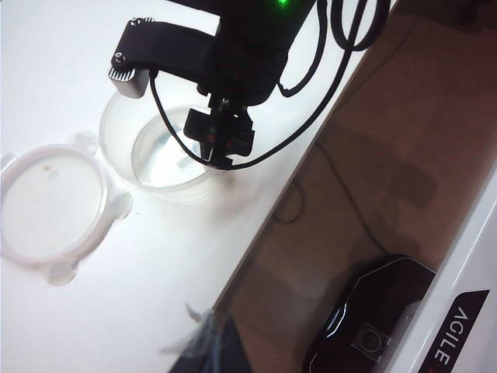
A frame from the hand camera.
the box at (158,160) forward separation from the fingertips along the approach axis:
0.357m
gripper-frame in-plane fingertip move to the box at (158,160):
left: 0.121m, down: 0.114m
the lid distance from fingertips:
0.436m
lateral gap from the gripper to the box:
left: 0.121m
